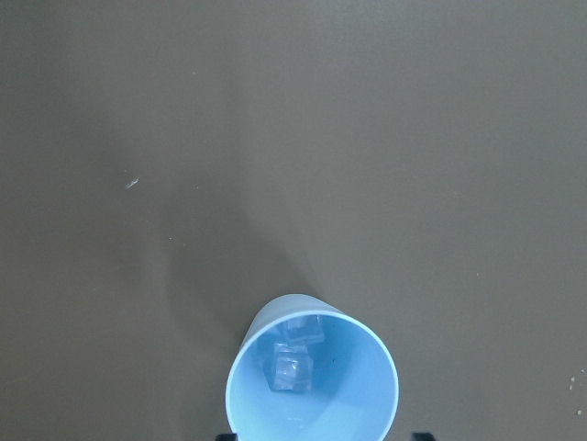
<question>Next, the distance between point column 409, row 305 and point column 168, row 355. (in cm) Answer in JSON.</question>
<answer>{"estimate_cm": 15}</answer>
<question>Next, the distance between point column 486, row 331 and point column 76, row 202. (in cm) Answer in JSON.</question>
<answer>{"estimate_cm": 27}</answer>
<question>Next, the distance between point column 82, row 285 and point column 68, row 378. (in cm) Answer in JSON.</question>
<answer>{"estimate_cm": 6}</answer>
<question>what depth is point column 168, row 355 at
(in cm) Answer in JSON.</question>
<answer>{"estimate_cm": 26}</answer>
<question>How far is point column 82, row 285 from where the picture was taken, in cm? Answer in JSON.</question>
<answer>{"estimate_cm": 25}</answer>
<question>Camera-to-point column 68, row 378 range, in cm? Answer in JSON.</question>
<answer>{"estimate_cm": 25}</answer>
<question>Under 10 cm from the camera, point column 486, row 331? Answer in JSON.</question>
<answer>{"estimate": false}</answer>
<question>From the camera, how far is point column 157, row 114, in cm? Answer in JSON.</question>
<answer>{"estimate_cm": 25}</answer>
